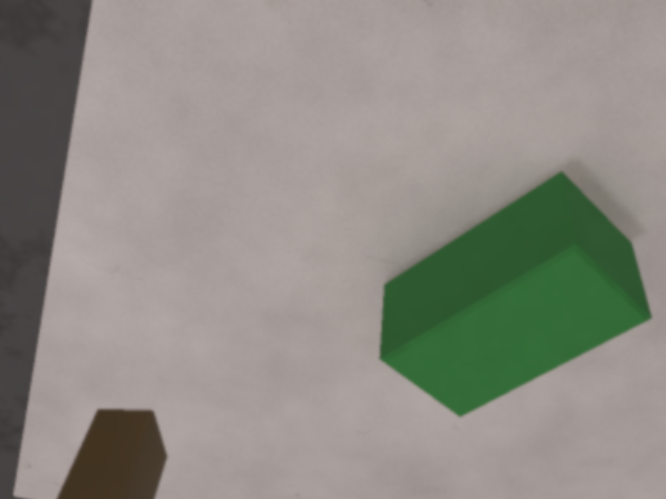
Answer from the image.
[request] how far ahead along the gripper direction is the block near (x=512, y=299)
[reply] 81 millimeters.
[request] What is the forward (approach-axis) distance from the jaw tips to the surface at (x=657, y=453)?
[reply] 118 millimeters.
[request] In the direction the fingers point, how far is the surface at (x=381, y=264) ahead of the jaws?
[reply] 113 millimeters.
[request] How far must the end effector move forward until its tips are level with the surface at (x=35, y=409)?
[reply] 115 millimeters.
